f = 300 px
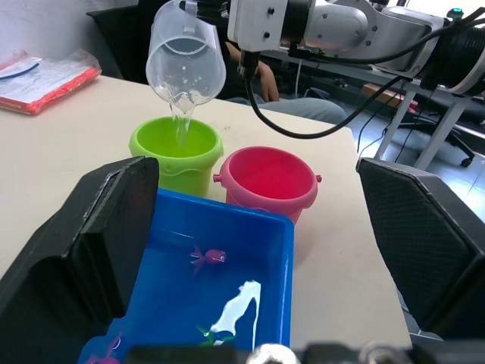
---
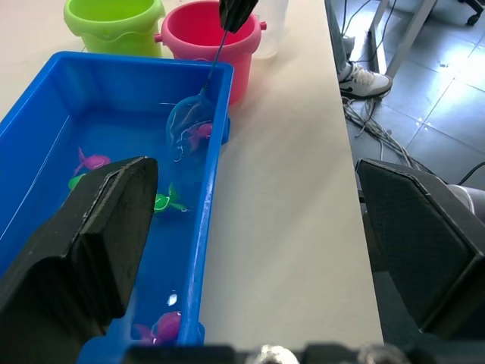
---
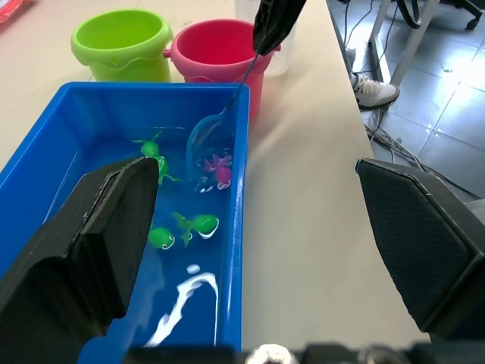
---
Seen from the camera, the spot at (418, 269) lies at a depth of 71 mm.
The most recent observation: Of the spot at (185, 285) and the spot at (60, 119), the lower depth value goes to the spot at (185, 285).
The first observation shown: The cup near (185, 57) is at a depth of 333 mm.
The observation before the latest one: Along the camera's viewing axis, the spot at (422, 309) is 69 mm out.
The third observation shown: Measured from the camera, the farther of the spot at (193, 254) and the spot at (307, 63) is the spot at (307, 63).
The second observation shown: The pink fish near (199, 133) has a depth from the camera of 323 mm.
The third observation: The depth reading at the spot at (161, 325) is 220 mm.
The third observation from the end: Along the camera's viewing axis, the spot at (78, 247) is 57 mm out.
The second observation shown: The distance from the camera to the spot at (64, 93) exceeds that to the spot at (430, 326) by 251 mm.
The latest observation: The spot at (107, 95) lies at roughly 304 mm from the camera.
